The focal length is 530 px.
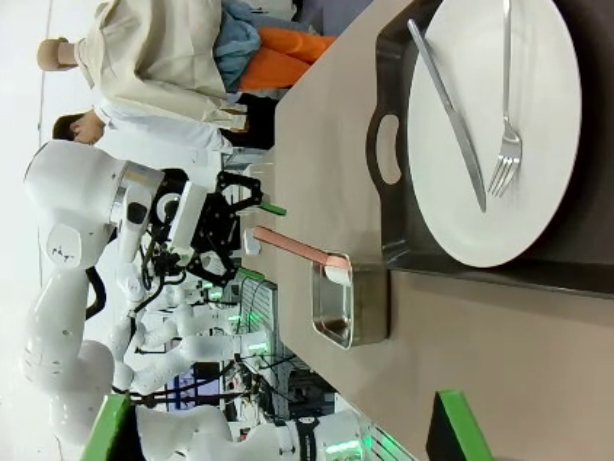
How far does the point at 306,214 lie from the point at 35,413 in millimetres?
3330

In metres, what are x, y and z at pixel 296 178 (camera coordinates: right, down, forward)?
(-0.023, -0.112, 1.124)

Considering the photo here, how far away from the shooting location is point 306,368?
226.0cm

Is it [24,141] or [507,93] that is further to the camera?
[24,141]

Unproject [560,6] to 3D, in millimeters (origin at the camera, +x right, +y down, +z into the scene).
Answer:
(195, -175, 349)

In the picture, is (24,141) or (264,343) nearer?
(264,343)

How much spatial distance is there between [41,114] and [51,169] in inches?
128.17

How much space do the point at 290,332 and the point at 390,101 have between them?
70.8cm

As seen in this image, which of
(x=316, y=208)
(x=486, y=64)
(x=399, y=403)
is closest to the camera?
(x=486, y=64)

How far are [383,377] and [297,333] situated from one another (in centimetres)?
46.8

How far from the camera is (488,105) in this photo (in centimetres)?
43.4

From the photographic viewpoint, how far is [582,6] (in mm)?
327

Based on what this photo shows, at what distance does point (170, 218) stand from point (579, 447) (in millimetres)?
498

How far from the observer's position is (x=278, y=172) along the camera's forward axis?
4.218 ft

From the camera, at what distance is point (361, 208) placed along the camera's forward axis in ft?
2.526

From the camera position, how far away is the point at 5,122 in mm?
3294

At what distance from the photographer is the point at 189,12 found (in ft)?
6.281

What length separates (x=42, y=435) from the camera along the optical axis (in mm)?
3355

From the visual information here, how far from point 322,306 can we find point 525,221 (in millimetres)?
479

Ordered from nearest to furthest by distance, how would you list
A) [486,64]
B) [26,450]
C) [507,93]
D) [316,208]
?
[507,93]
[486,64]
[316,208]
[26,450]

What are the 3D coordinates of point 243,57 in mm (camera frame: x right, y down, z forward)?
(-255, -711, 2069)

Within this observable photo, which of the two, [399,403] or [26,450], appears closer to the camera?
[399,403]

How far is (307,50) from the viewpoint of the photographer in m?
2.226
